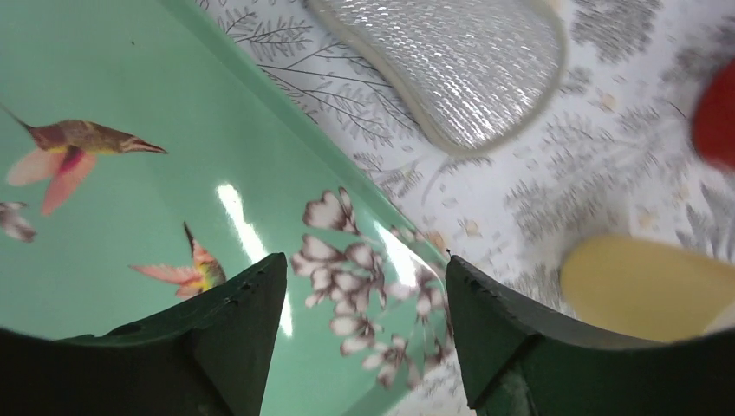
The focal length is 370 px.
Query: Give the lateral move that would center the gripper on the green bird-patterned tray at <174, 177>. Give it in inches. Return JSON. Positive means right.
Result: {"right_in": -3.9}
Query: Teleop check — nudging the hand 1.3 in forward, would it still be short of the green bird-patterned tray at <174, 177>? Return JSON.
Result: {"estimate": true}
